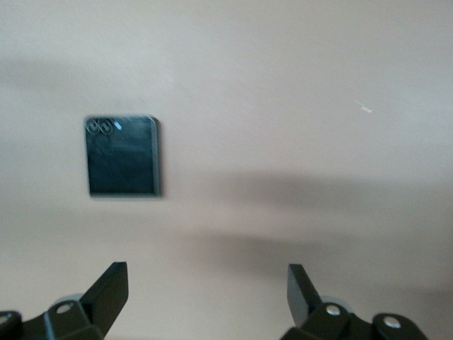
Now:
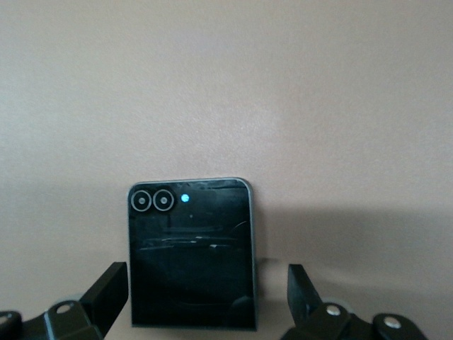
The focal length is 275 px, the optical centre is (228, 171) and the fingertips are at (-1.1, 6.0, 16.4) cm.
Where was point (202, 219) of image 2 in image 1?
[129, 140]
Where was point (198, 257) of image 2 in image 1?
[125, 161]
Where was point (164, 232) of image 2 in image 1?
[105, 145]
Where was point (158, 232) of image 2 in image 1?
[102, 145]
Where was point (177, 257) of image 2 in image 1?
[114, 159]
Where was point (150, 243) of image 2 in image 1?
[98, 150]
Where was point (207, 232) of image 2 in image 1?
[130, 147]
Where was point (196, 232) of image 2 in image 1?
[126, 147]
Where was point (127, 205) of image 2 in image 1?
[83, 127]
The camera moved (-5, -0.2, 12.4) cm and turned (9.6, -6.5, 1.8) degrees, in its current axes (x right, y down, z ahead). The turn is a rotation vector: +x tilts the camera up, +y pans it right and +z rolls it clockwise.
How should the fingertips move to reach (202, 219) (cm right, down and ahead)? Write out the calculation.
In image 1: (129, 140)
Lens distortion: small
Without the rotation = (129, 140) rotated by (-9.6, 6.5, -1.8) degrees = (163, 189)
Shift in x = 163 - 202 = -39 px
Pixels from centre = 163 - 228 = -65 px
Depth = (focal length * move right - pixels from centre * move ahead) / shift = (275 * (-5) - (-65) * 12.4) / (-39) = (-1375 - (-806)) / (-39) = -569 / (-39) = 14.6 cm
Right of the camera = (x - centre x) * depth / focal length = (202 - 228) * 14.6 / 275 = -1.4 cm
Down from the camera = (y - centre y) * depth / focal length = (219 - 171) * 14.6 / 275 = 2.5 cm
From the fingertips = (right, down, depth) - fingertips = (-1.4, 2.5, 14.6) - (-1.1, 6.0, 16.4) = (-0.3, -3.5, -1.8) cm
Between the fingers? no
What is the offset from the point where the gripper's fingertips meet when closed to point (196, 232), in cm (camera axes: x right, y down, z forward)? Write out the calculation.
In image 1: (126, 147)
Lens distortion: small
Without the rotation = (126, 147) rotated by (-9.6, 6.5, -1.8) degrees = (160, 196)
Shift in x = 160 - 196 = -36 px
Pixels from centre = 160 - 228 = -68 px
Depth = (focal length * move right - pixels from centre * move ahead) / shift = (275 * (-5) - (-68) * 12.4) / (-36) = (-1375 - (-843.2)) / (-36) = -531.8 / (-36) = 14.8 cm
Right of the camera = (x - centre x) * depth / focal length = (196 - 228) * 14.8 / 275 = -1.7 cm
Down from the camera = (y - centre y) * depth / focal length = (232 - 171) * 14.8 / 275 = 3.3 cm
From the fingertips = (right, down, depth) - fingertips = (-1.7, 3.3, 14.8) - (-1.1, 6.0, 16.4) = (-0.6, -2.7, -1.6) cm
Between the fingers? no
